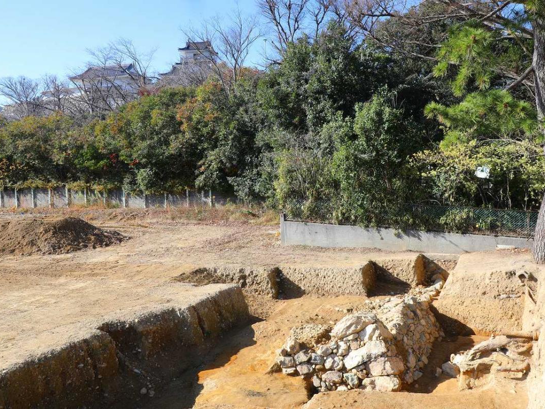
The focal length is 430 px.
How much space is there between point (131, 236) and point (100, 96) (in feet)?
60.8

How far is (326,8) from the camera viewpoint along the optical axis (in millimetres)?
21272

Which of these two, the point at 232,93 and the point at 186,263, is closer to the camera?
the point at 186,263

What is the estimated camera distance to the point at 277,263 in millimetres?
10578

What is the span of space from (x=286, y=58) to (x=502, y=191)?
8.83 metres

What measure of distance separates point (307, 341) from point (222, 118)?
1357 centimetres

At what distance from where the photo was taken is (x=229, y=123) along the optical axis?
18.4 m

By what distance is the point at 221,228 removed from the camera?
16.2m

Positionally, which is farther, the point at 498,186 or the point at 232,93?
the point at 232,93

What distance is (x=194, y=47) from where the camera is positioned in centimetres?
2800

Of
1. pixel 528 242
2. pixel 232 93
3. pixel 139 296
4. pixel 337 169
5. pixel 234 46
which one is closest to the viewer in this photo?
pixel 139 296

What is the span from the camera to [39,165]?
22697 millimetres

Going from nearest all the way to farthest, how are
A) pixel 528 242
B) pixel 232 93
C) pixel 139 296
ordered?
1. pixel 139 296
2. pixel 528 242
3. pixel 232 93

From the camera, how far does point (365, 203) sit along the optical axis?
1225 cm

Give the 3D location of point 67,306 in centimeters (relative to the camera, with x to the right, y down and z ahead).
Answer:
(-353, 175, 742)

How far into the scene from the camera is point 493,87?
46.5 feet

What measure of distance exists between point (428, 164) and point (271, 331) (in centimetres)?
719

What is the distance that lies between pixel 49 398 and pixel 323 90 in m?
12.7

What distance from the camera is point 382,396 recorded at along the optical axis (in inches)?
201

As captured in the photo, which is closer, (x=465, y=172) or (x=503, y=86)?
(x=465, y=172)

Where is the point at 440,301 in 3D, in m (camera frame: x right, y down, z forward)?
(3.37, 1.94, 8.58)

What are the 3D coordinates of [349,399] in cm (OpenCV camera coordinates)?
(91, 231, 507)

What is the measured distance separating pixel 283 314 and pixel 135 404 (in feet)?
12.0
